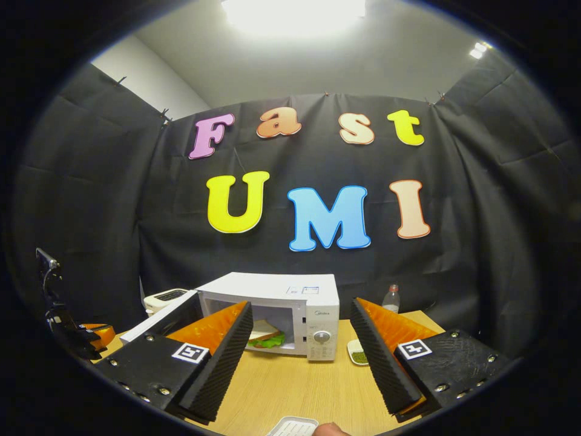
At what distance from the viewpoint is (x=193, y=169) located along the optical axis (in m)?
0.946

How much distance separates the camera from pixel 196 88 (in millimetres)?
1802

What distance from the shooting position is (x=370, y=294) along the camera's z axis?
71.7cm

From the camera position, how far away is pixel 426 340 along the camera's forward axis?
2.39 inches

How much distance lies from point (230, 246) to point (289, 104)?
3.078 ft

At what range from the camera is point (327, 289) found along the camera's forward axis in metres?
0.515

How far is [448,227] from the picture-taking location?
691 millimetres

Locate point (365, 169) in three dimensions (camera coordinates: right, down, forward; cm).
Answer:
(34.2, -25.6, 81.9)

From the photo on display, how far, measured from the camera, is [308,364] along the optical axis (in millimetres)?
392

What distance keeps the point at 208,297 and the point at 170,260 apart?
1.831 ft

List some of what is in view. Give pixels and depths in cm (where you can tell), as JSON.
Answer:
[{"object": "sandwich", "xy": [266, 336], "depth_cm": 47.1}, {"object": "wooden table", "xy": [296, 381]}, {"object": "bottle", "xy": [391, 298], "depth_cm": 53.2}, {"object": "little dish", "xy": [357, 354], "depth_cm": 40.5}, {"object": "white microwave", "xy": [272, 293], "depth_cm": 48.5}, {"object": "white plate", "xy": [293, 426]}]

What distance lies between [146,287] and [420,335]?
50.61 inches

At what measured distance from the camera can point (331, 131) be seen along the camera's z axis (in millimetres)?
875

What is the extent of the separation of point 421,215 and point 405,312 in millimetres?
510

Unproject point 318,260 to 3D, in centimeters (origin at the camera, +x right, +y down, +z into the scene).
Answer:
(11.4, 20.2, 78.1)

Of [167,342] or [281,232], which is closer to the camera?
[167,342]

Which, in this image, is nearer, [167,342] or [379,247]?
[167,342]
